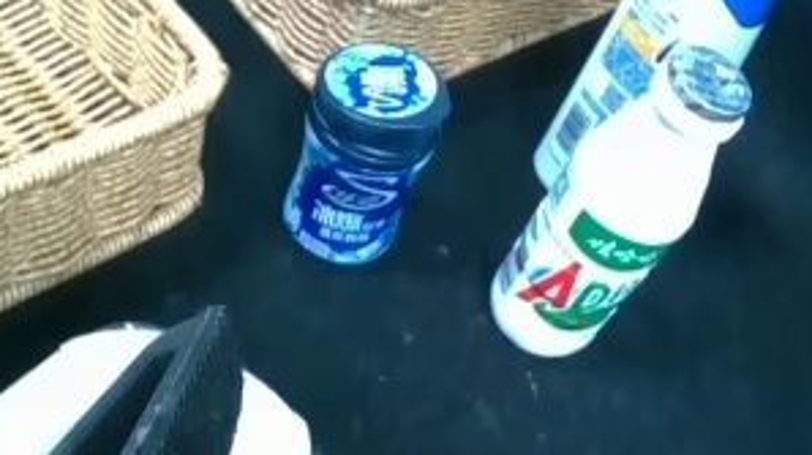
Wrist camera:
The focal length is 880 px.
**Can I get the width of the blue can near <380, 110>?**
4.4 cm.

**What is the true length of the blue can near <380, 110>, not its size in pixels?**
9.2 cm.

